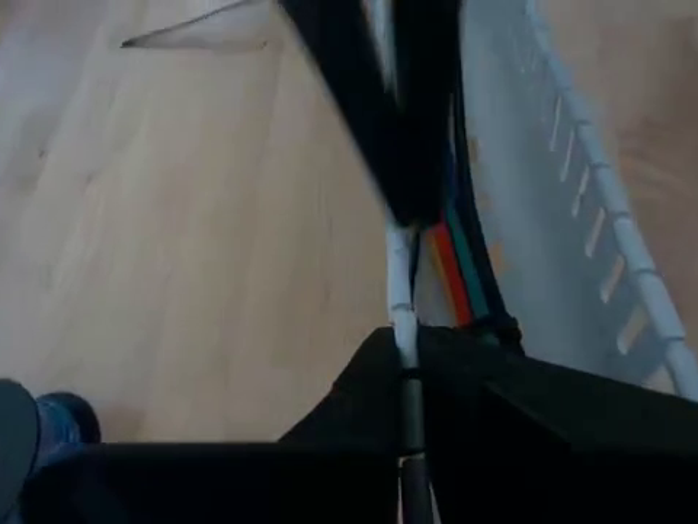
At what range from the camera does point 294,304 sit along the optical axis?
218 millimetres

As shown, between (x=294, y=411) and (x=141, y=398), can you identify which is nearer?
(x=294, y=411)

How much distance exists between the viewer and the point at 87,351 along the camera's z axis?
0.805ft

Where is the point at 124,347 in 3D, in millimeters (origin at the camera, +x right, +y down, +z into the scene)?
(-113, 43, 239)

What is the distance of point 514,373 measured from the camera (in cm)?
6.1

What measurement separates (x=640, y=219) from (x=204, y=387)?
199 millimetres

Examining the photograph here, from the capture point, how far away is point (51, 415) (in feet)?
0.690

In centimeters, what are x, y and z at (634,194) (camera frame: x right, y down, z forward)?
(11.8, -2.8, 18.9)

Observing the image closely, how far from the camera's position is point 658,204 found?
0.183 metres

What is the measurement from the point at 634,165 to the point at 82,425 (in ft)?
0.890

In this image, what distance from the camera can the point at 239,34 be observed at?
32.4 cm

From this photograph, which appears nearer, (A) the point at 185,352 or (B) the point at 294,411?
(B) the point at 294,411

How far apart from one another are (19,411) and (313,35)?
20.7 cm

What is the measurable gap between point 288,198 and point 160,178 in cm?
9.2

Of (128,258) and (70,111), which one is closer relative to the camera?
(128,258)

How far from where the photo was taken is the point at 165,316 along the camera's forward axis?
239 mm

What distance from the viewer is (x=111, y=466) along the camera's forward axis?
0.107 ft
